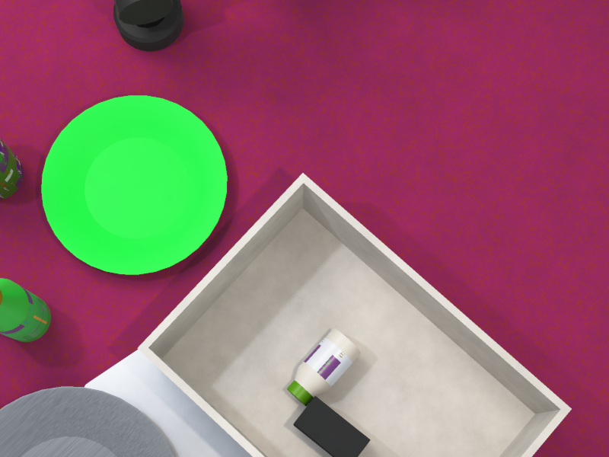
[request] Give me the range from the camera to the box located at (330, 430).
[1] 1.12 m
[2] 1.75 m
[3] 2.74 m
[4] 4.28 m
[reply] [1] 1.12 m
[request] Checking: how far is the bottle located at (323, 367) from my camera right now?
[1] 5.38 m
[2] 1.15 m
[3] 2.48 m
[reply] [2] 1.15 m
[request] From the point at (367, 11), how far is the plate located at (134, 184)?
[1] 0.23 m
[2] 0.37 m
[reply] [2] 0.37 m
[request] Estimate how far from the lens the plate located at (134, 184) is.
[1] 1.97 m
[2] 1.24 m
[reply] [2] 1.24 m
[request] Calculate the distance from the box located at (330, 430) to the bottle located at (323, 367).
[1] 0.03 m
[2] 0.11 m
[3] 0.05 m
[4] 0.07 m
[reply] [4] 0.07 m
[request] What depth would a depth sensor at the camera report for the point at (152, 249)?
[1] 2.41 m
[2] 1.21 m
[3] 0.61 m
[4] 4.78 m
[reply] [2] 1.21 m
